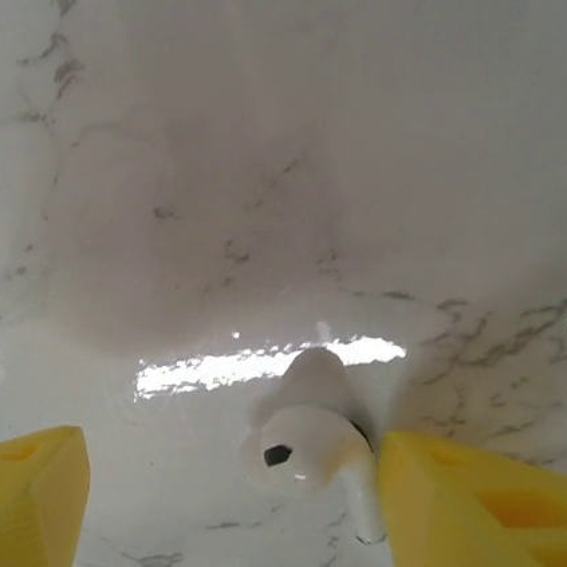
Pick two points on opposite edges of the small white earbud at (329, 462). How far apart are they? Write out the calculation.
Actual span ≈ 1.5 cm
Endpoints: (313, 492), (351, 422)
Apparent span = √((351 - 313)² + (492 - 422)²) = 80 px
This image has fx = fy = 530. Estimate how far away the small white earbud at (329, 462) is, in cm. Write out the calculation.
Distance = focal length × actual span / apparent span = 530 × 1.5 / 80 = 9.9 cm
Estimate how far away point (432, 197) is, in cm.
7.5
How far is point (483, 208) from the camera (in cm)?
7.3
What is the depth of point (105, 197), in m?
0.09
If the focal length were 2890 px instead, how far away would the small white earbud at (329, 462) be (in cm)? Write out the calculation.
Distance = focal length × actual span / apparent span = 2890 × 1.5 / 80 = 54.2 cm
